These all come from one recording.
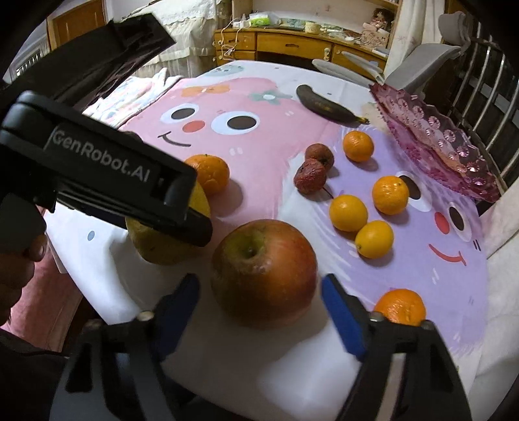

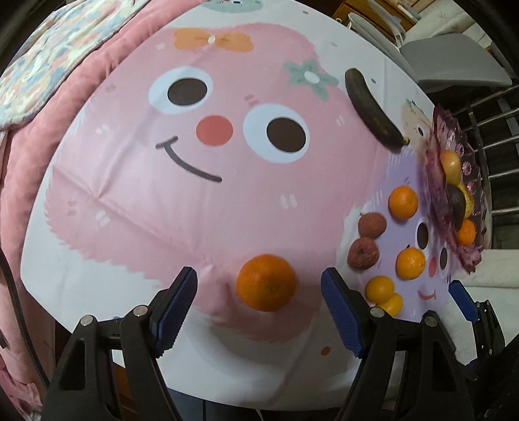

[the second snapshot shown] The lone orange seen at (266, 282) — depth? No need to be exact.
around 136 millimeters
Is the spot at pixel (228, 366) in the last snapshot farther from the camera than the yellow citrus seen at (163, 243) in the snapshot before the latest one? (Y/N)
Y
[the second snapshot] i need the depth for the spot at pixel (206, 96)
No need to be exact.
around 177 millimeters
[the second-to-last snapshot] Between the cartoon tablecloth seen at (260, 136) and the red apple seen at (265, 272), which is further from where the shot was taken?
the cartoon tablecloth
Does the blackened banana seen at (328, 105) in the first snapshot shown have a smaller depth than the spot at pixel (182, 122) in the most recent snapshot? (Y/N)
N
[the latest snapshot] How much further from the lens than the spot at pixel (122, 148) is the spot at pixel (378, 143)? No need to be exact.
around 72 millimeters
